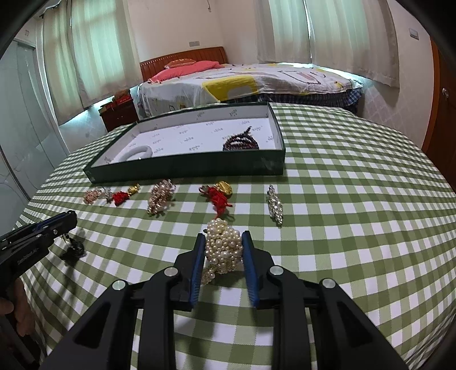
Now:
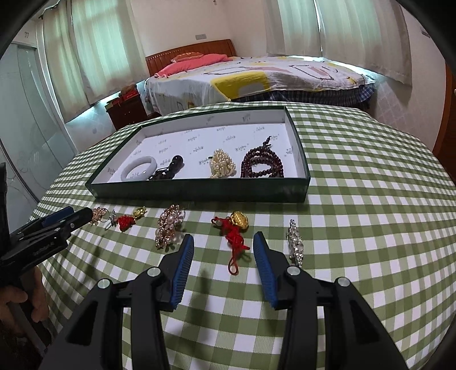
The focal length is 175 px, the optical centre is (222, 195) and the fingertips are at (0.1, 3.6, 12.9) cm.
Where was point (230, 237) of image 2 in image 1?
[215, 199]
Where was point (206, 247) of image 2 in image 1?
[193, 211]
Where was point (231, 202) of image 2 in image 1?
[217, 176]
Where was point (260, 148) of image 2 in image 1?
[240, 135]
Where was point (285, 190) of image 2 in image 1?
[265, 166]
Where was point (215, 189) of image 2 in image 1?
[202, 165]
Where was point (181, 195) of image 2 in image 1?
[172, 174]
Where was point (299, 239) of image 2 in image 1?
[278, 200]
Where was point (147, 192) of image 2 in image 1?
[141, 172]
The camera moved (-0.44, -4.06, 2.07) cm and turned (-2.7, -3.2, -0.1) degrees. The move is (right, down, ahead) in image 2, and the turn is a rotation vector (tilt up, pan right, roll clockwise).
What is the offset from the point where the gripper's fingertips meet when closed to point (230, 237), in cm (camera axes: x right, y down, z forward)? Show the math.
Match in image 1: (215, 199)
Lens distortion: small
With the camera's turn undone = (215, 199) rotated by (2.7, 3.2, 0.1) degrees = (225, 191)
Parallax in y = 191 - 237 = -46 px
Pixels from centre = 191 - 195 = -4 px
Depth = (focal length * move down - pixels from centre * move ahead) / parallax = (175 * (-4.06) - (-4) * 2.07) / (-46) = (-710.5 - (-8.28)) / (-46) = -702.22 / (-46) = 15.3 cm
Right of the camera = (x - centre x) * depth / focal length = (230 - 222) * 15.3 / 175 = 0.7 cm
Down from the camera = (y - centre y) * depth / focal length = (237 - 195) * 15.3 / 175 = 3.7 cm
From the fingertips = (right, down, depth) - fingertips = (0.7, 3.7, 15.3) - (0.1, 3.6, 12.9) = (0.6, 0.1, 2.4) cm
If I closed now, would that point be between the fingertips? no
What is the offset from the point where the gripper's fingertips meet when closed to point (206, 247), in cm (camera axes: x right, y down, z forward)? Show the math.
Match in image 1: (193, 211)
Lens distortion: small
With the camera's turn undone = (193, 211) rotated by (2.7, 3.2, 0.1) degrees = (203, 203)
Parallax in y = 203 - 247 = -44 px
Pixels from centre = 203 - 195 = 8 px
Depth = (focal length * move down - pixels from centre * move ahead) / parallax = (175 * (-4.06) - 8 * 2.07) / (-44) = (-710.5 - 16.56) / (-44) = -727.06 / (-44) = 16.5 cm
Right of the camera = (x - centre x) * depth / focal length = (206 - 222) * 16.5 / 175 = -1.5 cm
Down from the camera = (y - centre y) * depth / focal length = (247 - 195) * 16.5 / 175 = 4.9 cm
From the fingertips = (right, down, depth) - fingertips = (-1.5, 4.9, 16.5) - (0.1, 3.6, 12.9) = (-1.6, 1.3, 3.6) cm
If I closed now, would that point be between the fingertips? no
